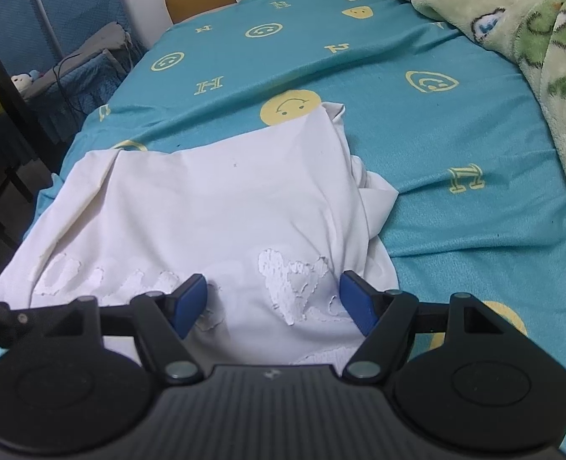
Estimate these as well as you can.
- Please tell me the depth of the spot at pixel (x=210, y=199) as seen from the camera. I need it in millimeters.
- 208 mm.
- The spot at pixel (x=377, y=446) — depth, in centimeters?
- 3.9 cm.
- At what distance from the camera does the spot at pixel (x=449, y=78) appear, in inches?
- Estimated at 13.1 in.
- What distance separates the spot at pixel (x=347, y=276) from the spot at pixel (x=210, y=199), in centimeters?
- 11.4 cm or so.
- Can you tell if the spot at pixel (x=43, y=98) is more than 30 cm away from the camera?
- Yep.
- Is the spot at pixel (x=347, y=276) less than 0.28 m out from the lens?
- Yep.
